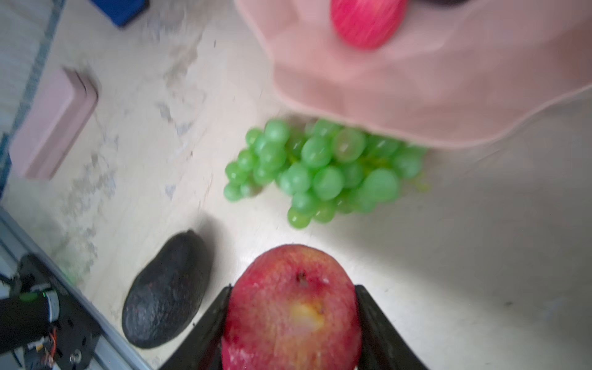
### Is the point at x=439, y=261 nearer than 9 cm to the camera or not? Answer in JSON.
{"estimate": false}

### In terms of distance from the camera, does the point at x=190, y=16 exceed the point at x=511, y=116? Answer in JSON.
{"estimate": true}

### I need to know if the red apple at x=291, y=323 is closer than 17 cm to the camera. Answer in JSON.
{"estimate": true}

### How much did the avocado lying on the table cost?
The price of the avocado cannot be determined from the photo.

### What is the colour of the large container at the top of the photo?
The large container is pink.

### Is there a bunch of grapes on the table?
Yes, there is a bunch of grapes on the table.

